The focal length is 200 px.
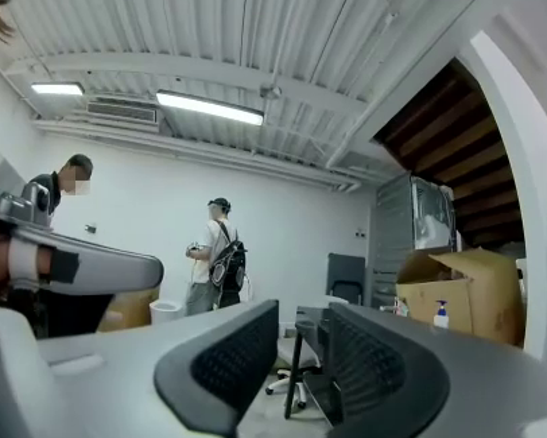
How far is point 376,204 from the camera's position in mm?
1824

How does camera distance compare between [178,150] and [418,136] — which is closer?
[418,136]

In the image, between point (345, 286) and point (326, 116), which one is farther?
point (345, 286)

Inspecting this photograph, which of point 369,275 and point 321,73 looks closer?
point 321,73

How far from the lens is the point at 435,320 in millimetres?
570

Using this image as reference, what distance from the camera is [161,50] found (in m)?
1.615

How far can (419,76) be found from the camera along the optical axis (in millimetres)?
1141

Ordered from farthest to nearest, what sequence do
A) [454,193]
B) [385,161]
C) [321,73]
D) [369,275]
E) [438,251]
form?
1. [369,275]
2. [385,161]
3. [454,193]
4. [321,73]
5. [438,251]

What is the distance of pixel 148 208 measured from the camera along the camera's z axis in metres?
2.920

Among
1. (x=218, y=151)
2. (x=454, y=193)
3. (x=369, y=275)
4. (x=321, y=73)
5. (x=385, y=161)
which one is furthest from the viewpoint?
(x=369, y=275)

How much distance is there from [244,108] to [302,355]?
232.2 centimetres

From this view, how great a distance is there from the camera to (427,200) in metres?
1.371

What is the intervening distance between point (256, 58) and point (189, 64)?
681 millimetres

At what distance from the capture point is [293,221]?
3.194 metres

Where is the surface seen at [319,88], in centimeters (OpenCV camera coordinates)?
(44.5, -132.6, 178.7)

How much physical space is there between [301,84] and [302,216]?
1972 mm

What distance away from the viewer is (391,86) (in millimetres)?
1339

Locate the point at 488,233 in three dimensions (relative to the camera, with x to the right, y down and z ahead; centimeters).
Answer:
(277.6, 25.2, 181.1)

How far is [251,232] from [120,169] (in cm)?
240.4

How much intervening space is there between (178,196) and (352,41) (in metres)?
2.964

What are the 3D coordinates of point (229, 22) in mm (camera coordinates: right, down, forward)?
(-427, -1635, 1283)

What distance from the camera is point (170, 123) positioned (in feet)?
9.466

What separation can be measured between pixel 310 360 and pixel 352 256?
77.47 inches
